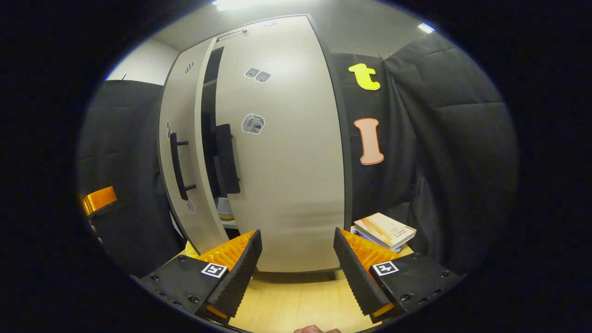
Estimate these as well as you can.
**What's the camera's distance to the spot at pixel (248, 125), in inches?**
9.3 in

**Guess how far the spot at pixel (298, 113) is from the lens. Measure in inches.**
9.3 in

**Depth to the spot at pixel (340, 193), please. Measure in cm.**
26.8 cm

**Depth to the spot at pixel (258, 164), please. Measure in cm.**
25.1 cm

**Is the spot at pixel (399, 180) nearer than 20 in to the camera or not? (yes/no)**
no

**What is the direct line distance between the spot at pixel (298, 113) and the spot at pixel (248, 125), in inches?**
3.5 in

